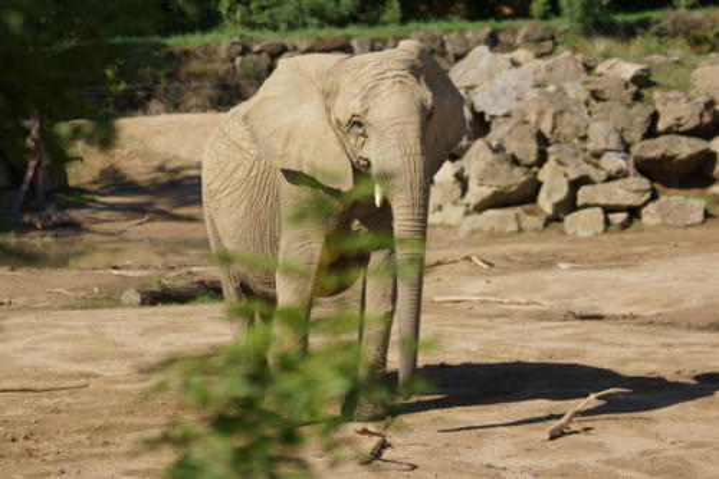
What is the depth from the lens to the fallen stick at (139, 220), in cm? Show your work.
Edges: (131, 225), (150, 215)
Physical size across the line of sight ≈ 28.2 cm
Size in the image = √((150 - 131)² + (225 - 215)²) = 21 px
Focal length ≈ 3130 px
Depth = focal length × physical size / size in the image = 3130 × 28.2 / 21 = 4203.1 cm
